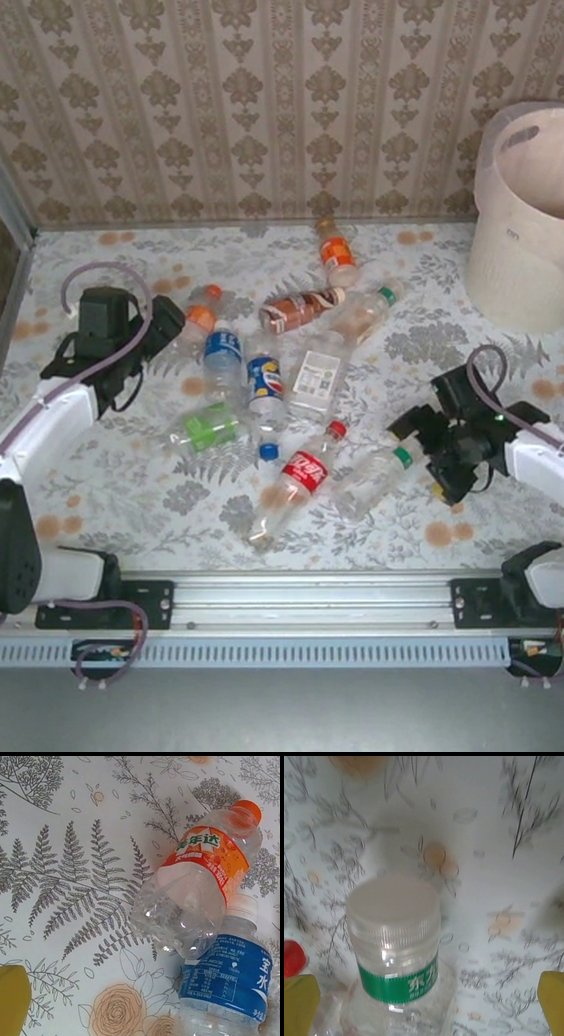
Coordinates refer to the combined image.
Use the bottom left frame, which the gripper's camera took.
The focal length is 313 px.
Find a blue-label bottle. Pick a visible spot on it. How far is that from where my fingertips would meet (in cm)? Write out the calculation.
Where the fingertips would meet: at (183, 978), depth ≈ 9.4 cm
Blue-label bottle: at (227, 980), depth ≈ 19.9 cm
Ahead = object depth - fingertip depth = 19.9 - 9.4 = 10.5 cm
Right of the fingertips ≈ 3.0 cm
Down from the fingertips ≈ 4.0 cm
Total distance = √(ahead² + right² + down²) = √(10.5² + 3.0² + 4.0²) = 11.6 cm
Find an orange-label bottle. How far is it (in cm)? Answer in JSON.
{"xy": [201, 872], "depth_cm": 20.4}
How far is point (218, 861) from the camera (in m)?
0.216
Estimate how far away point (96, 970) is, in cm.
21.4
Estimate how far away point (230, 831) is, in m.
0.237
